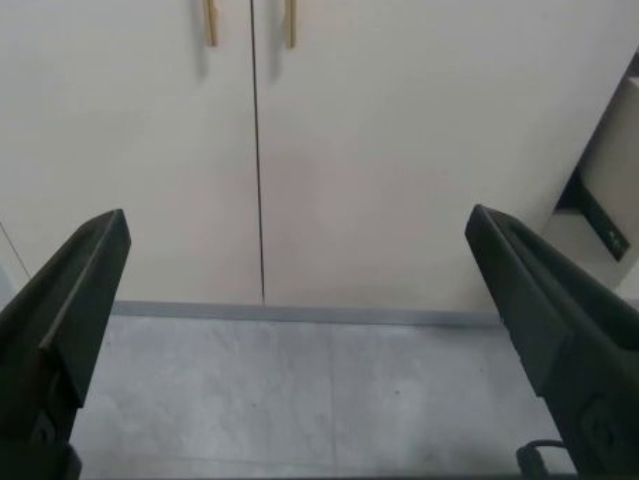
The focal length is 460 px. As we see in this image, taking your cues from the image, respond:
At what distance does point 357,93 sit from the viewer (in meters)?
0.55

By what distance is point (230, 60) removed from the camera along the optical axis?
20.08 inches

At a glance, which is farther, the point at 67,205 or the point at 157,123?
the point at 67,205

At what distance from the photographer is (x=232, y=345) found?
0.86 m

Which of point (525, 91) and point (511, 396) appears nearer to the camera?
point (525, 91)

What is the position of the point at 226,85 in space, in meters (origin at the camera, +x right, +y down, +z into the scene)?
(-0.110, -0.181, 0.531)

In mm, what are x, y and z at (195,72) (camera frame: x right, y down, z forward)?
(-144, -193, 518)

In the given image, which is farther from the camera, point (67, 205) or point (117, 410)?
point (117, 410)

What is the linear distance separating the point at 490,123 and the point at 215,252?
42.1 centimetres

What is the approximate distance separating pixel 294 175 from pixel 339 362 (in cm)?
39.1

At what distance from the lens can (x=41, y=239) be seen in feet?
2.24

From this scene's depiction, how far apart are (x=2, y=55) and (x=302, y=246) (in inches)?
18.08

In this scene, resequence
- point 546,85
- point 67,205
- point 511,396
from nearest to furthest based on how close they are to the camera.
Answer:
point 546,85 < point 67,205 < point 511,396

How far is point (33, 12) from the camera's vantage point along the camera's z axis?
46.2cm

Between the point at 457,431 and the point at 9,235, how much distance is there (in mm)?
789

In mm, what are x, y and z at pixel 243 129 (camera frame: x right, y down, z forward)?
(-97, -138, 569)

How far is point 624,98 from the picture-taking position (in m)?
0.58

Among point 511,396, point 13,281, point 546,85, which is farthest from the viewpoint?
point 511,396

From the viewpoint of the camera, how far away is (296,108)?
0.55 metres

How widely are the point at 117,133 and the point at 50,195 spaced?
16.2cm

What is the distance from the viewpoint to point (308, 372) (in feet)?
2.73

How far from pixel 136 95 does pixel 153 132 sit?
0.05 metres

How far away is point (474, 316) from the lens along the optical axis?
895 mm
